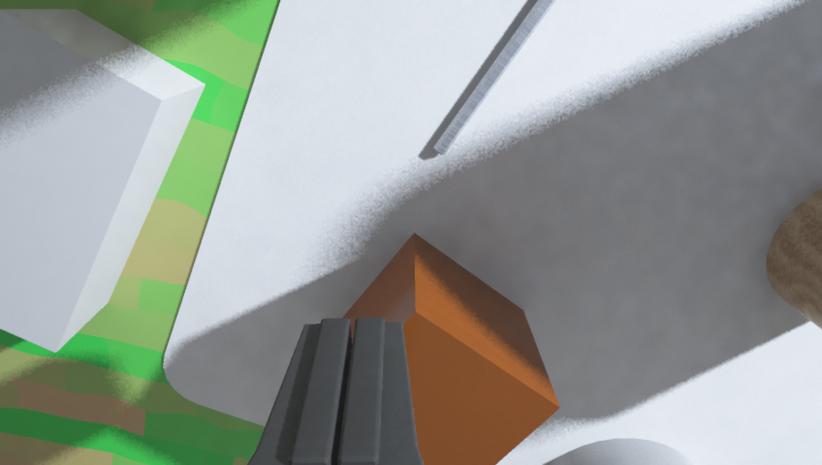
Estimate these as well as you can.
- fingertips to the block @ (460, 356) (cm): 2.4
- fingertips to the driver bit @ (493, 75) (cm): 7.6
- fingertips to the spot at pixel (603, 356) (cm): 9.4
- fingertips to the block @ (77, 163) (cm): 7.6
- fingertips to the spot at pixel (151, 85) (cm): 7.4
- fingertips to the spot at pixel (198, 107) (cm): 8.0
